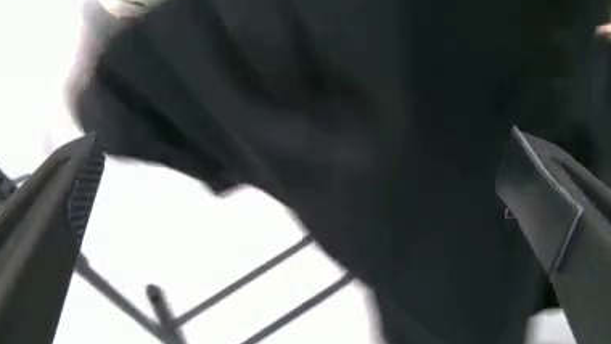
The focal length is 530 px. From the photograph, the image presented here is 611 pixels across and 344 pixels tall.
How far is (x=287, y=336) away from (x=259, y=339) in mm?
63

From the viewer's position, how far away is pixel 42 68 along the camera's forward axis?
1.373 metres

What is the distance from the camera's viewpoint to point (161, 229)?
137.7 centimetres

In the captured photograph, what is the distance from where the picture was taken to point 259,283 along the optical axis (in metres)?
1.252

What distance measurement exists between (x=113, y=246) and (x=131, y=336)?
0.263 metres

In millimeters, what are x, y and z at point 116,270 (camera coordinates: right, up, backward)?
(-493, -259, -1317)

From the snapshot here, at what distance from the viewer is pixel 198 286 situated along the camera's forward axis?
4.157ft

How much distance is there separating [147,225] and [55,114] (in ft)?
1.486

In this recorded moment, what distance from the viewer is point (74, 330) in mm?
1240

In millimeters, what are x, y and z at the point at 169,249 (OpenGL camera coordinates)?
(-357, -205, -1339)

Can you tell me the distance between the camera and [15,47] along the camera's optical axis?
50.76 inches

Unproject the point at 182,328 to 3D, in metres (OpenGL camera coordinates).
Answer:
(-0.291, -0.371, -1.207)

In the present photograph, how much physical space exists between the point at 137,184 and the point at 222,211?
0.290 m

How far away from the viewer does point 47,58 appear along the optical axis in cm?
136.0

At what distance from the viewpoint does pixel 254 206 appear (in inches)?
54.23

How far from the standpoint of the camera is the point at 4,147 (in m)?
1.464
